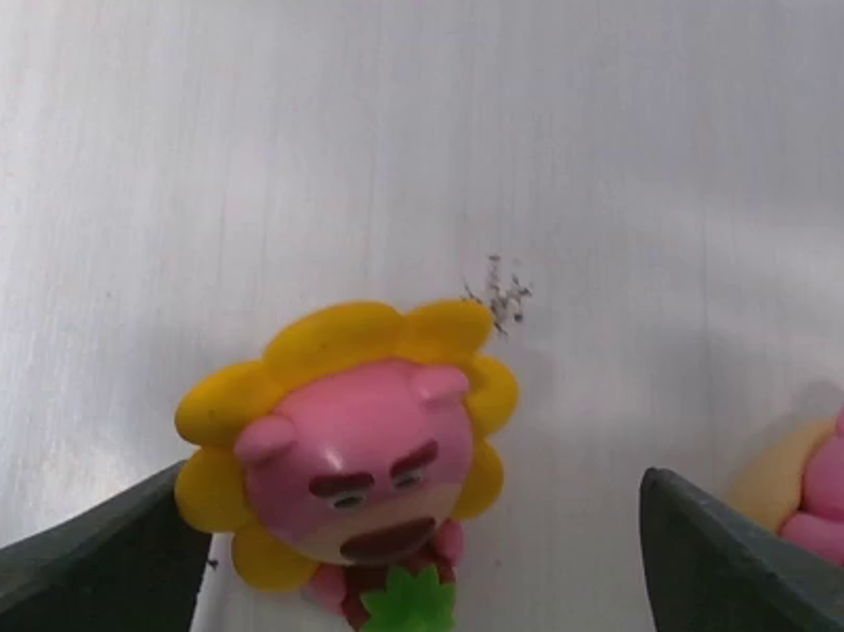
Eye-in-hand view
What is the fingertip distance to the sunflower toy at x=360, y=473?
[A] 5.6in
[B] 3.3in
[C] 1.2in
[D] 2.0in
[C] 1.2in
